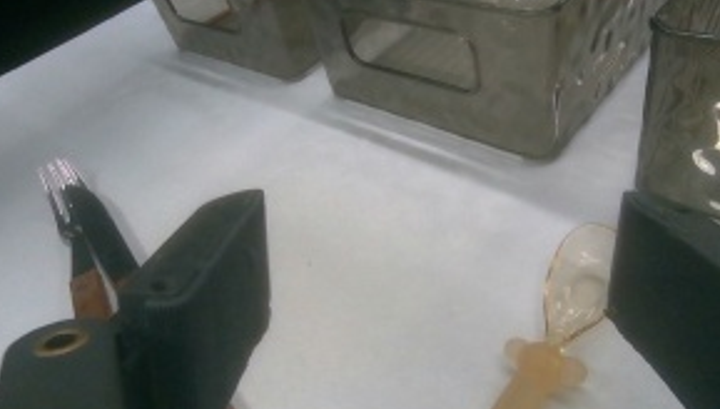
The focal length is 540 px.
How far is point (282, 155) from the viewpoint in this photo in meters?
0.304

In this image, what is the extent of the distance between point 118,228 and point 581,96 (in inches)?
9.59

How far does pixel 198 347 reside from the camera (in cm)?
6.9

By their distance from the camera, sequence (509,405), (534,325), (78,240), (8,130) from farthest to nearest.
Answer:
(8,130) → (78,240) → (534,325) → (509,405)

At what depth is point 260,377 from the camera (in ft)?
0.680

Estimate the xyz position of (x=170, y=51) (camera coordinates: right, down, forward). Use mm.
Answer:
(-152, -124, 442)

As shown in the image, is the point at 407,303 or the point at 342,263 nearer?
the point at 407,303

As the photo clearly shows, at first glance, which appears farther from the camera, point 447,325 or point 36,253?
point 36,253

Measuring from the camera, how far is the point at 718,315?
0.232 feet

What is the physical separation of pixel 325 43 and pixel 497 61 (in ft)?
0.381

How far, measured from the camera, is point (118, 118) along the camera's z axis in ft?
1.255

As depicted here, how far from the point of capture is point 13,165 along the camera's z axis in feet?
1.215

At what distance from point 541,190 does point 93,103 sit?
0.334m

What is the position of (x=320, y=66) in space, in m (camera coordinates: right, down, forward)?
(-0.026, -0.093, 0.365)

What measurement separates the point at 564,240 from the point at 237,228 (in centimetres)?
16.6

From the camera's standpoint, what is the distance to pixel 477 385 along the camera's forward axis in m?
0.184

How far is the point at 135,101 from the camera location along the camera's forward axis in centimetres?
39.5

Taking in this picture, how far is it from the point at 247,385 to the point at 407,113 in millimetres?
161

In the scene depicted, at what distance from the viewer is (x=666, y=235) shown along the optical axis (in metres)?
0.081

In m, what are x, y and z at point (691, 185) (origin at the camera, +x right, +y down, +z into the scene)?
(0.125, -0.007, 0.196)

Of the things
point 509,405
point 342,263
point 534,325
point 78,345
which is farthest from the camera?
point 342,263

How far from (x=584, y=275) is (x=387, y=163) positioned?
114mm
